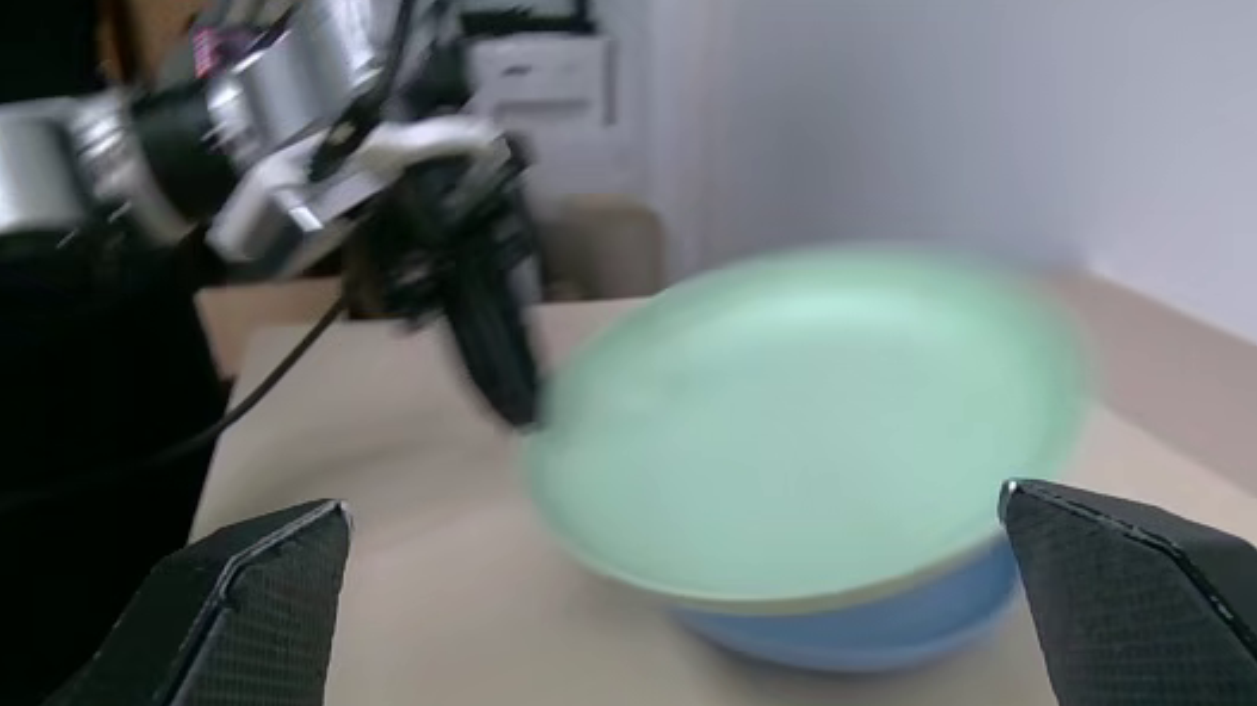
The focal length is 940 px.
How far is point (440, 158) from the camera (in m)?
0.339
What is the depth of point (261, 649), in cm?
7.5
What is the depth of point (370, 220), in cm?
35.4
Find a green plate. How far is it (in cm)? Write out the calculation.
Position in the image: (721, 437)
Edge pixels: (545, 429), (1076, 429)
Span in pixels = 1076 - 545 = 531 px
Actual span: about 19.4 cm
Distance from the camera = focal length * actual span / span in pixels = 940 * 19.4 / 531 = 34.3 cm
